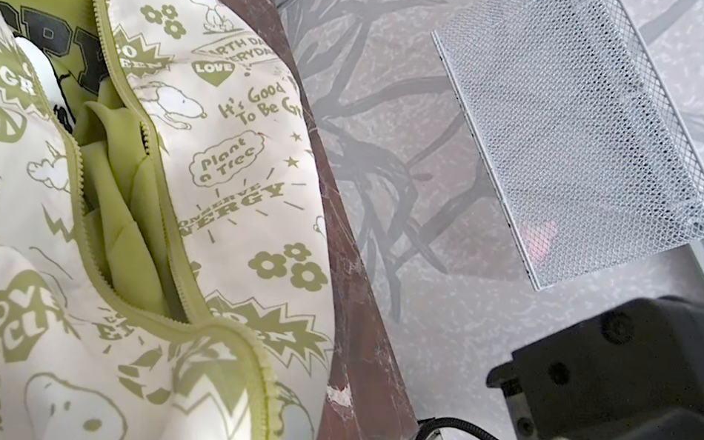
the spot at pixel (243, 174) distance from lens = 288 mm
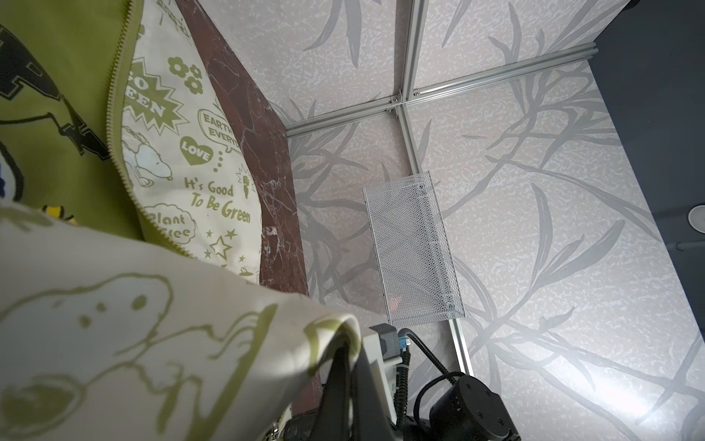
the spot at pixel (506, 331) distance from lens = 661 mm
